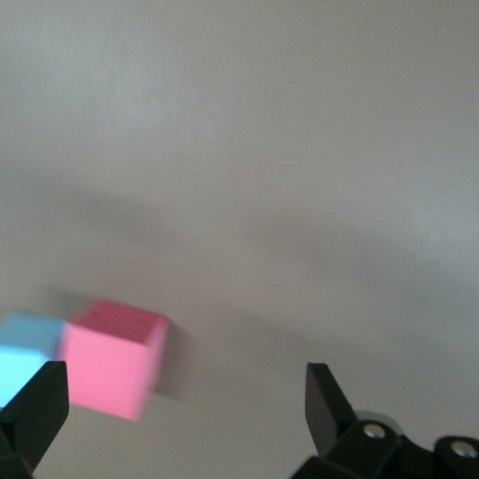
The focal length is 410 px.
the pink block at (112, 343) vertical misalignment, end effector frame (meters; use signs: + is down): 0.026
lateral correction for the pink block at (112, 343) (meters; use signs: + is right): -0.060
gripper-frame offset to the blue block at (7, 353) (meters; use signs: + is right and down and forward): -0.139, 0.037, 0.126
